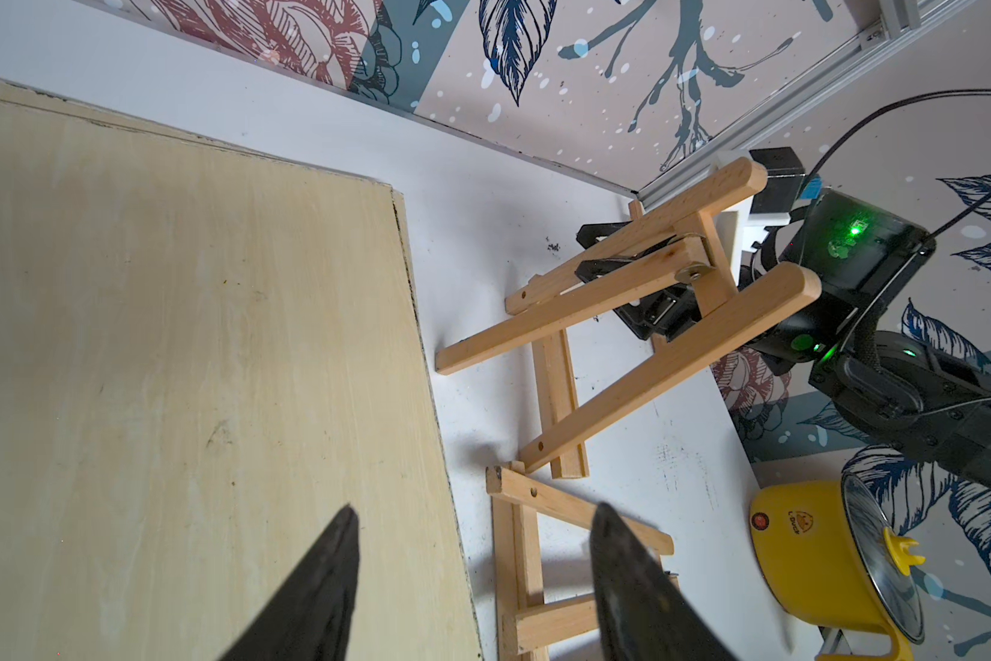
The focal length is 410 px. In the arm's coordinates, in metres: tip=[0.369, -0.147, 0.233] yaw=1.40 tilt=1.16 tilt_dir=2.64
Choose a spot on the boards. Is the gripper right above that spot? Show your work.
Boards: pixel (149, 347)
Going straight down, the gripper lands at: (266, 555)
Gap right in the image ≈ -0.088 m
Gap up in the image ≈ 0.094 m
Image right, in the arm's axes = (cos(yaw), sin(yaw)) = (cos(1.40), sin(1.40)) = (0.170, 0.985)
Image up, in the arm's axes = (-sin(yaw), cos(yaw)) = (-0.985, 0.170)
Move = gap right × image right + gap up × image up = -0.088 × (0.170, 0.985) + 0.094 × (-0.985, 0.170) = (-0.108, -0.071) m
Target = tip + move = (0.369, -0.147) + (-0.108, -0.071) = (0.261, -0.218) m
Length of the move = √((-0.108)² + (-0.071)²) = 0.129 m
Lined up (within 0.02 m)? 0.129 ≥ 0.02, so no
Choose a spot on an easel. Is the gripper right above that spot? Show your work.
Easel: pixel (666, 371)
Going straight down, the gripper lands at: (266, 555)
Gap right in the image ≈ 0.175 m
Gap up in the image ≈ 0.090 m
Image right, in the arm's axes = (cos(yaw), sin(yaw)) = (cos(1.40), sin(1.40)) = (0.170, 0.985)
Image up, in the arm's axes = (-sin(yaw), cos(yaw)) = (-0.985, 0.170)
Move = gap right × image right + gap up × image up = 0.175 × (0.170, 0.985) + 0.090 × (-0.985, 0.170) = (-0.059, 0.188) m
Target = tip + move = (0.369, -0.147) + (-0.059, 0.188) = (0.310, 0.041) m
Length of the move = √((-0.059)² + 0.188²) = 0.197 m
Lined up (within 0.02 m)? 0.197 ≥ 0.02, so no
